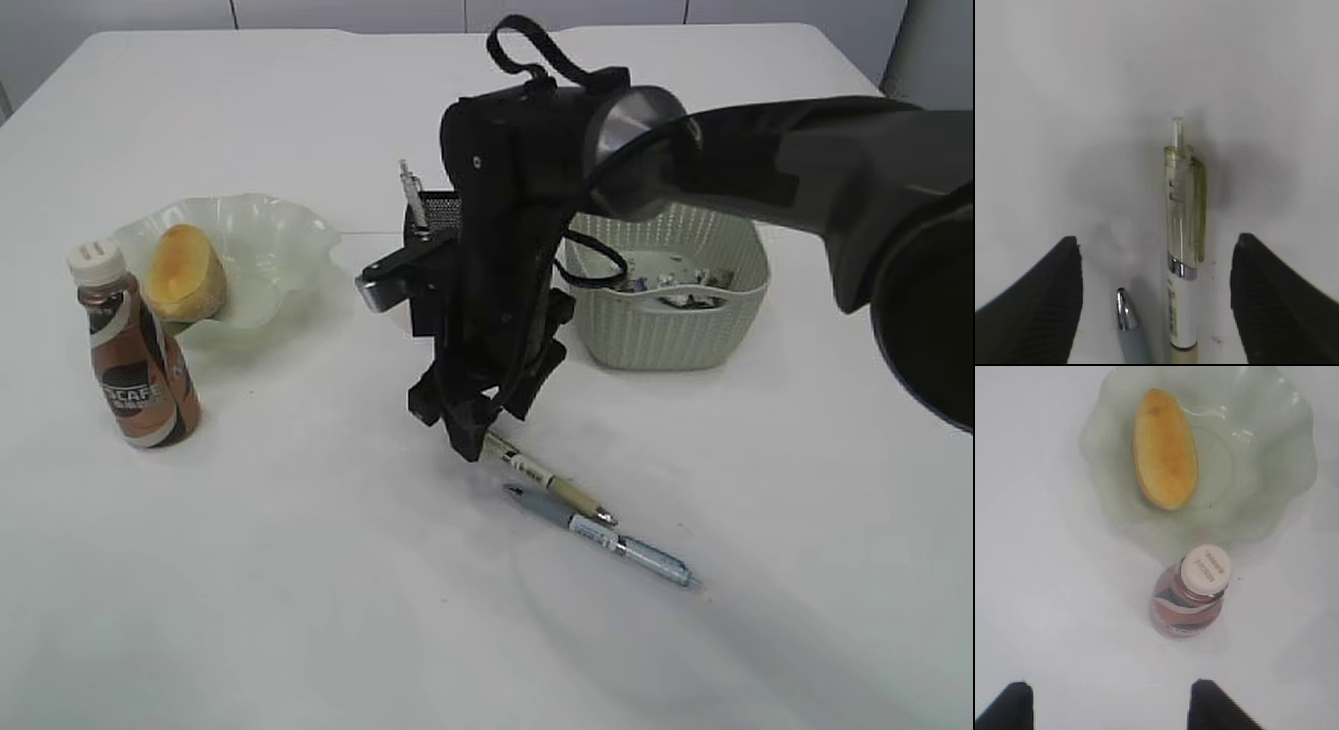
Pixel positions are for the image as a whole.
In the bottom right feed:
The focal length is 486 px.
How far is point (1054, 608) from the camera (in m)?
0.481
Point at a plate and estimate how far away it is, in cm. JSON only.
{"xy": [1259, 474], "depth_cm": 49.5}
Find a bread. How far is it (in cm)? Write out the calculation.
Pixel: (1163, 450)
Edge pixels: (1157, 389), (1172, 510)
Size in the image = √((1172 - 1157)² + (510 - 389)²) = 122 px
Actual size ≈ 11.7 cm
Depth = focal length · actual size / size in the image = 486 · 11.7 / 122 = 46.6 cm
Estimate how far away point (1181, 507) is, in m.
0.494
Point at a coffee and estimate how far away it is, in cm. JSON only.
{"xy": [1190, 592], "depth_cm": 33.0}
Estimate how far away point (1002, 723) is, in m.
0.095
